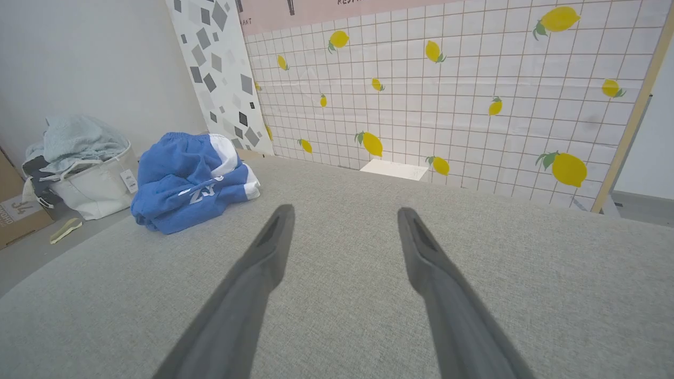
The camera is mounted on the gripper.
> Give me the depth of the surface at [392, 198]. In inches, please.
14.1 inches
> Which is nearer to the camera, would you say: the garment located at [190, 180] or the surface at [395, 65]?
the garment located at [190, 180]
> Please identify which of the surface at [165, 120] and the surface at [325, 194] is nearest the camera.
the surface at [325, 194]
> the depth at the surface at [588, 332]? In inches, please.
6.9 inches
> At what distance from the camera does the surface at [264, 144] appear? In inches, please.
52.6 inches
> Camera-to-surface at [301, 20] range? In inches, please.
35.0 inches
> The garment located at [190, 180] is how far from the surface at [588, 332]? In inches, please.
17.6 inches
